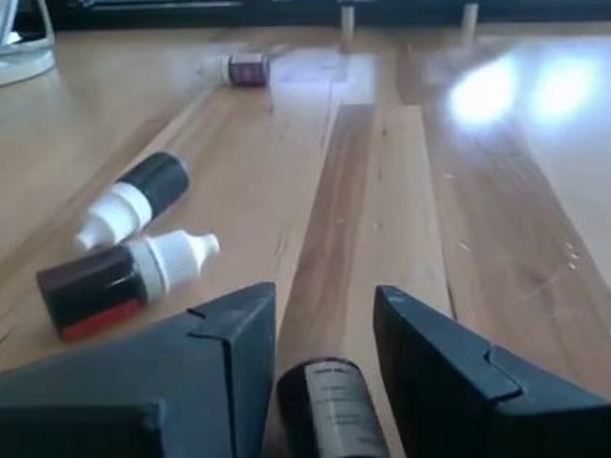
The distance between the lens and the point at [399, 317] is 8.8 cm.
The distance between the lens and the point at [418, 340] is 7.9 cm.
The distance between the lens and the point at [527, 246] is 18.4 cm.
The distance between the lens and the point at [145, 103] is 35.2 cm.
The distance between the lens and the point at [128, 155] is 27.5 cm.
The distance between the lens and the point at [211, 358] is 6.5 cm.
